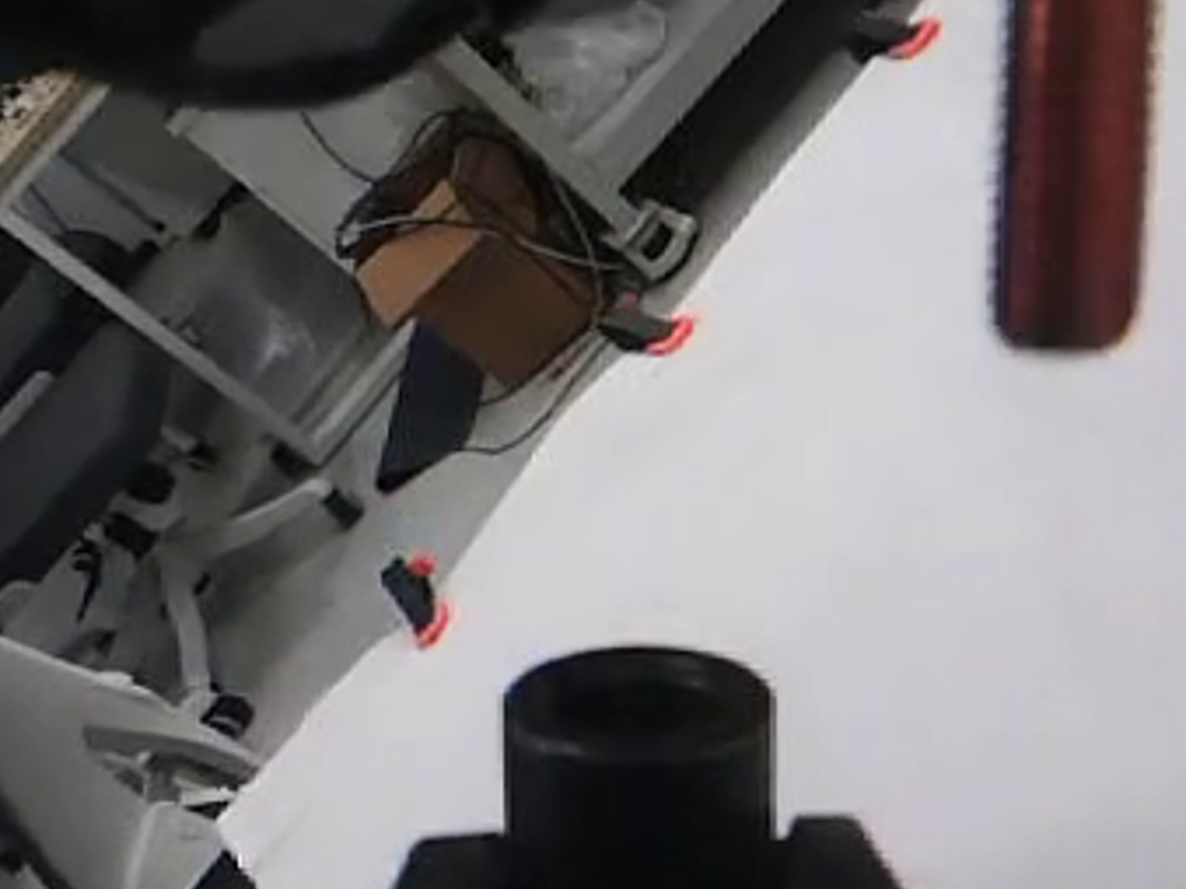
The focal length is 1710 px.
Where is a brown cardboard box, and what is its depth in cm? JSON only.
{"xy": [488, 295], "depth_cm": 281.1}
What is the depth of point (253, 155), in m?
3.328
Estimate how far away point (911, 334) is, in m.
0.548
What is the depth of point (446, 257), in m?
2.776
